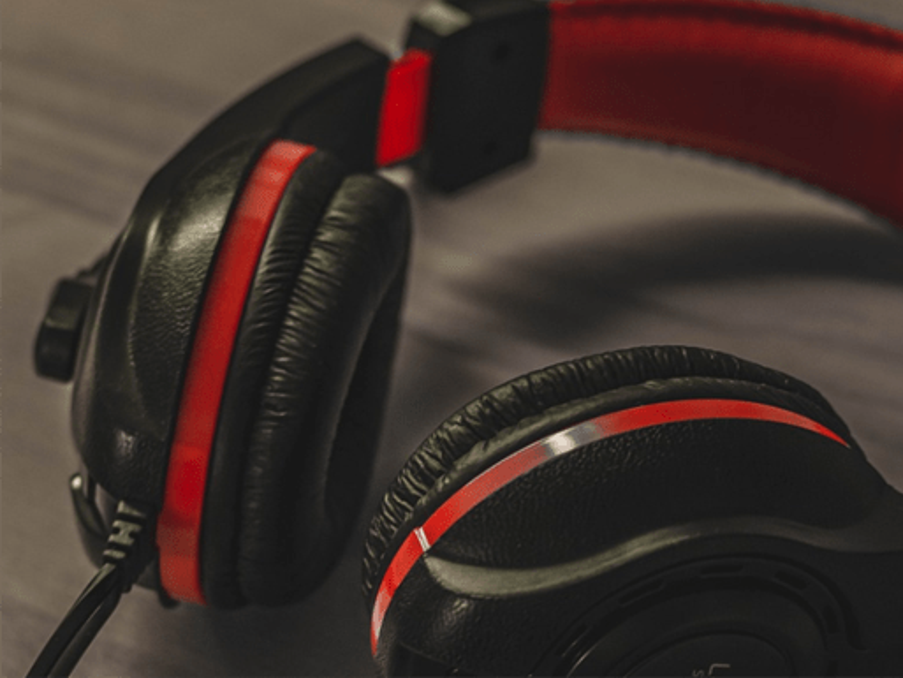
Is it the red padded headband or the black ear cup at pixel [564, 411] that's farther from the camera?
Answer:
the red padded headband
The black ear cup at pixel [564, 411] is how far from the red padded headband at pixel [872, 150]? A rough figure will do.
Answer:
8 inches
